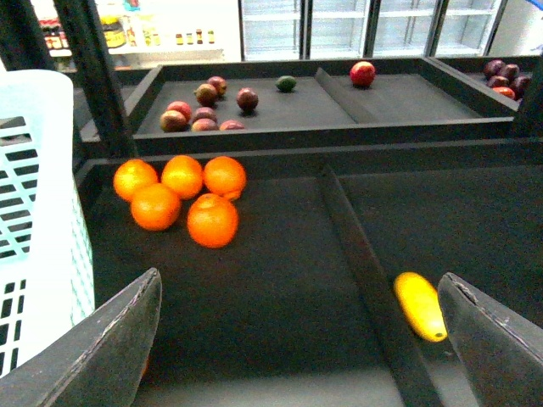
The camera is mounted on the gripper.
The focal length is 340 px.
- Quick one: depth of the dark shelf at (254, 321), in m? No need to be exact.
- ~0.52 metres
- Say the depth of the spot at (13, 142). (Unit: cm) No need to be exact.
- ~30 centimetres
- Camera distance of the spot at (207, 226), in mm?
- ~595 millimetres
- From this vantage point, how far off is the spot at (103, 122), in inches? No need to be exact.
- ~29 inches
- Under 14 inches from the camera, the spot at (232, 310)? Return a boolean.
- False
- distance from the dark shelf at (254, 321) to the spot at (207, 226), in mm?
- ~183 millimetres
